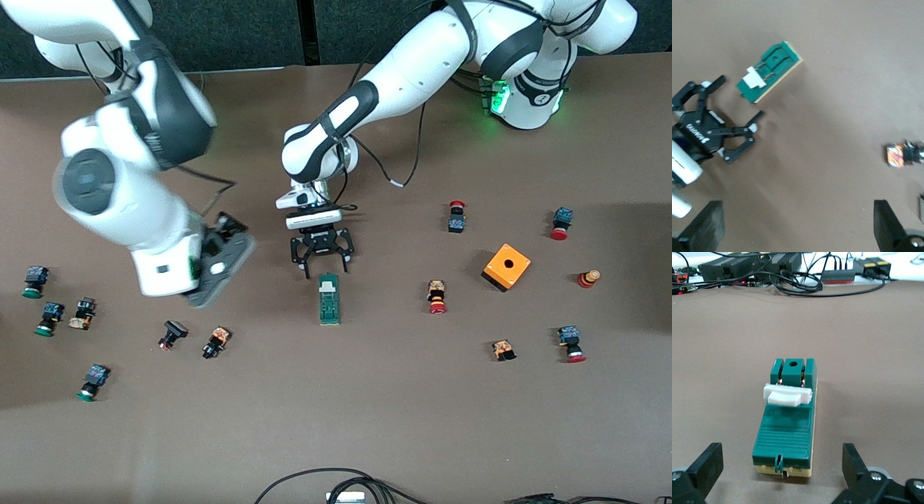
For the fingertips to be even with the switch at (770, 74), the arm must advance 29 cm.
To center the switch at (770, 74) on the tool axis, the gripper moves 6 cm left and 10 cm up.
